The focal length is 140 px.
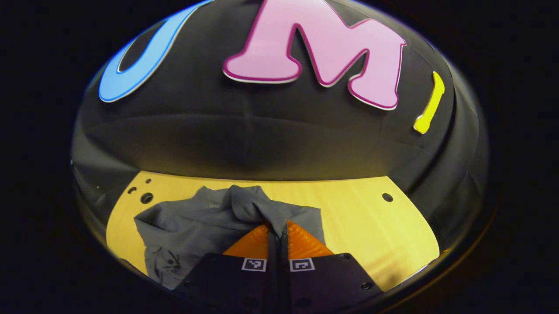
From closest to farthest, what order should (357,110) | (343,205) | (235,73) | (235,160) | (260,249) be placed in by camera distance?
1. (260,249)
2. (235,73)
3. (357,110)
4. (235,160)
5. (343,205)

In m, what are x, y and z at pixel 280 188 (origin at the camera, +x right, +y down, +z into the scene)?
(0.004, 0.098, 0.425)

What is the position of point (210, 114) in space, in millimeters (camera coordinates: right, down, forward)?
(-124, -94, 218)

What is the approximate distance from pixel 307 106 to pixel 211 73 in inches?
6.93

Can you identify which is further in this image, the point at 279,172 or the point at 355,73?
the point at 279,172

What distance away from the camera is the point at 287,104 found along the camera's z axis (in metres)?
0.223

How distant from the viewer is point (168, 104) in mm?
181

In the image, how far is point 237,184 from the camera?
41.1cm

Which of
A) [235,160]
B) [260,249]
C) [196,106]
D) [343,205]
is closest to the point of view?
[260,249]

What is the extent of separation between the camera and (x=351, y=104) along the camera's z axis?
226 mm

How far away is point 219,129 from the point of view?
247mm

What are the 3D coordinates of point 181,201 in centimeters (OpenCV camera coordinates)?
(-26.6, 12.9, 30.0)

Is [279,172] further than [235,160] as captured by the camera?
Yes

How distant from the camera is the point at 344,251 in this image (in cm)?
23.6

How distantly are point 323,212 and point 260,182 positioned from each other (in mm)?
215

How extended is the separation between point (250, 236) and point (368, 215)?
1.315 feet

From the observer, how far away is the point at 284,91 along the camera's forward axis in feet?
0.662

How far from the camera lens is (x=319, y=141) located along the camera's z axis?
29.9cm

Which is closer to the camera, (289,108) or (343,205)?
(289,108)

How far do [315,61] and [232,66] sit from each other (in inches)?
4.91

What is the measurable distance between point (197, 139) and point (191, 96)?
0.108m

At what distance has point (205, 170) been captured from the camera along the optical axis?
35.3 centimetres

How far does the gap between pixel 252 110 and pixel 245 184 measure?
0.270m
